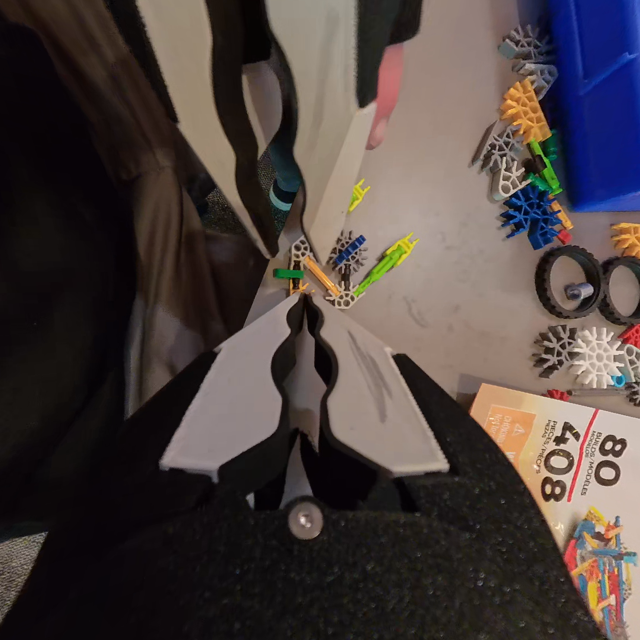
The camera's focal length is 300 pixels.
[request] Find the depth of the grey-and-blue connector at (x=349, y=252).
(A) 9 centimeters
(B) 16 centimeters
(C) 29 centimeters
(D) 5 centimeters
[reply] (B) 16 centimeters
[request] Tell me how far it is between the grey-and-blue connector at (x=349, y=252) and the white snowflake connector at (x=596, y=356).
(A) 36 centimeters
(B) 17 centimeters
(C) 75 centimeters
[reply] (B) 17 centimeters
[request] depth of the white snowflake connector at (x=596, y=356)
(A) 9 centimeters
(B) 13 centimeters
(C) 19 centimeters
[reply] (C) 19 centimeters
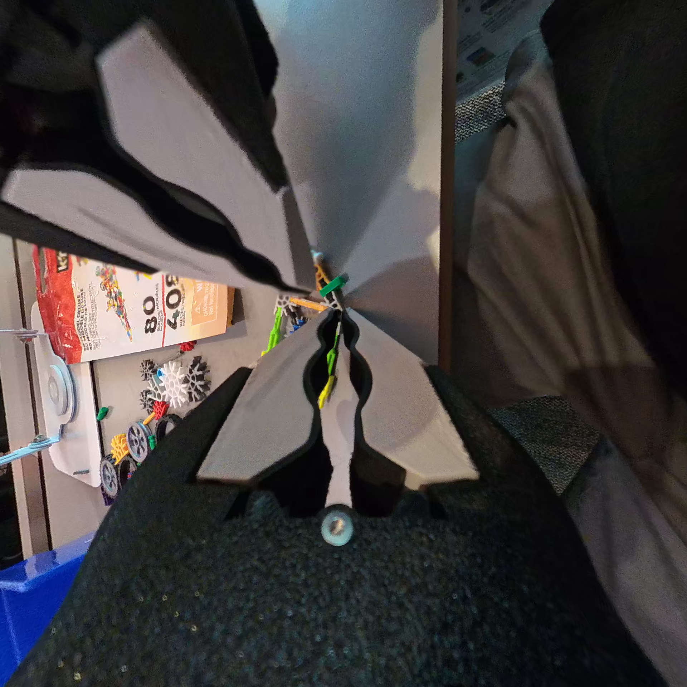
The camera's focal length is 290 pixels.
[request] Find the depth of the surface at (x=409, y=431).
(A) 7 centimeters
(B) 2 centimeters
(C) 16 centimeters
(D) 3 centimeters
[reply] (A) 7 centimeters
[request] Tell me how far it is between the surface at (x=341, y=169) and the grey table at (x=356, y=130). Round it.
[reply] 2 centimeters
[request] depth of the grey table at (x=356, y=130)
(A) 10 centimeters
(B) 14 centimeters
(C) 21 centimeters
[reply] (B) 14 centimeters
